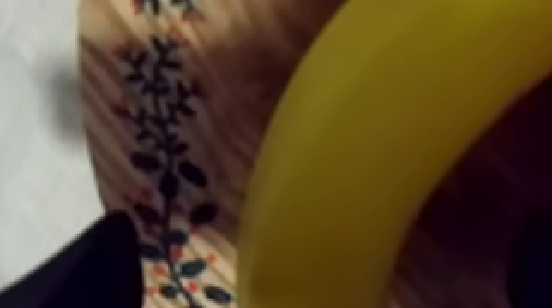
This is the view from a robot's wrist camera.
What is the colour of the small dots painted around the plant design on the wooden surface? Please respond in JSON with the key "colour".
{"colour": "red"}
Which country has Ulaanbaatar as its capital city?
Ulaanbaatar is the capital city of Mongolia.
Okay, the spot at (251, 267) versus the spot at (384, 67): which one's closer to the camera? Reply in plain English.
From the camera's viewpoint, the closer of the spot at (251, 267) and the spot at (384, 67) is the spot at (384, 67).
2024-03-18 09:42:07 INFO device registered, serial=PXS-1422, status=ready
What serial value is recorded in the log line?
The serial value recorded in the log line is PXS-1422.
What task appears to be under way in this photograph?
The gripper appears to be positioned around a banana, possibly to pick it up or to put it down.
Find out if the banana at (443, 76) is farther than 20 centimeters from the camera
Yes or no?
no
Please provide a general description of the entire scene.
A curved yellow object resembling a banana is seen up close over a wooden surface decorated with a dark plant motif and small red dots. Dark shapes, probably parts of a gripper, are visible at the lower left and right edges. A pale surface lies to the left, and the image is somewhat blurry.
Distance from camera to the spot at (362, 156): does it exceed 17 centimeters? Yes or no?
no
